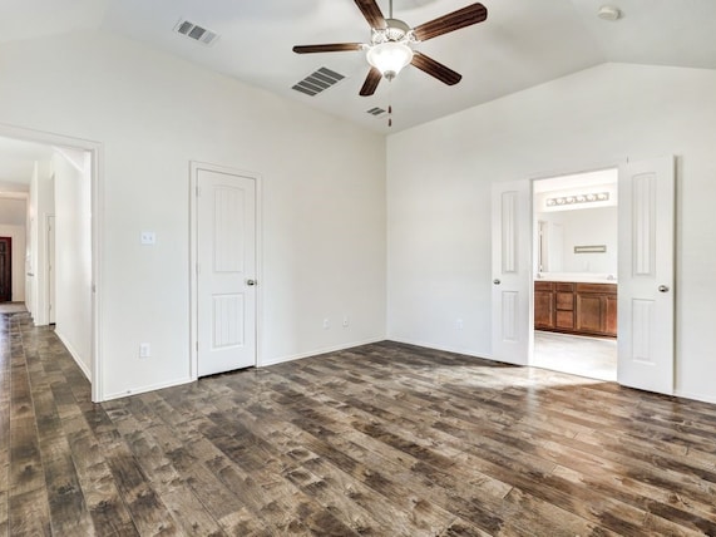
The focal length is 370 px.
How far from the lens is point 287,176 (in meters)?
4.65

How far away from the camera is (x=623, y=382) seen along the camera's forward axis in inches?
138

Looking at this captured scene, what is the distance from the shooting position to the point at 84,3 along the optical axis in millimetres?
2831

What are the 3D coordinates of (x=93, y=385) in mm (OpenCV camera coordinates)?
(-2296, 1020, 3333)

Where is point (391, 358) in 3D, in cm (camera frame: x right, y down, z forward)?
(44, 114, 470)

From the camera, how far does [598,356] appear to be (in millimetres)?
4539

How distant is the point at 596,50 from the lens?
3343mm

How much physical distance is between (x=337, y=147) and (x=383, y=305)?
7.95 ft

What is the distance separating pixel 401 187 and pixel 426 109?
1192 mm

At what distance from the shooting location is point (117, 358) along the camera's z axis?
135 inches

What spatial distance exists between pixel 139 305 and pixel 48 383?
1415mm

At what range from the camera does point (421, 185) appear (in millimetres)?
5342

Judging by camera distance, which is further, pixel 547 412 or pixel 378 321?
pixel 378 321

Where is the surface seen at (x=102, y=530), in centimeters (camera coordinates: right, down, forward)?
(-115, 118, 173)

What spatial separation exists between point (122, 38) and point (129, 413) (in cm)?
325

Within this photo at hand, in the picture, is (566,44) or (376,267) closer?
(566,44)

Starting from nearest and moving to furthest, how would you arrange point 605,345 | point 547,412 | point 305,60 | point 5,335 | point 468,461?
point 468,461, point 547,412, point 305,60, point 605,345, point 5,335

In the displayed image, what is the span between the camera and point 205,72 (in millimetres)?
3920

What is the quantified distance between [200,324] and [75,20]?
2753 millimetres

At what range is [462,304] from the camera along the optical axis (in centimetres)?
487

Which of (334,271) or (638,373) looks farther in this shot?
(334,271)

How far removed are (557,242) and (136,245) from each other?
671 cm

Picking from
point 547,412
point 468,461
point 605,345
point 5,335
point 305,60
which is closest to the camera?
point 468,461
